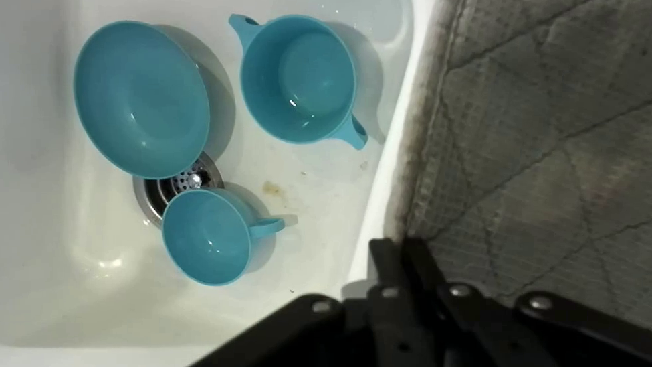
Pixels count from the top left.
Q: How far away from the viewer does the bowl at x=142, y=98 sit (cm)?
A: 48.0 centimeters
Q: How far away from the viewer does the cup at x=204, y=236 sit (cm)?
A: 50.7 centimeters
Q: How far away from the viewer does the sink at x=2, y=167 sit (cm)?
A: 46.2 centimeters
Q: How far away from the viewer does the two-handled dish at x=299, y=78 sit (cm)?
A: 42.5 centimeters
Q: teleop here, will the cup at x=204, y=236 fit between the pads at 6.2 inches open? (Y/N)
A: Y
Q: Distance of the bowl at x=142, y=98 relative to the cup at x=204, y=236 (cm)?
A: 14.9 centimeters
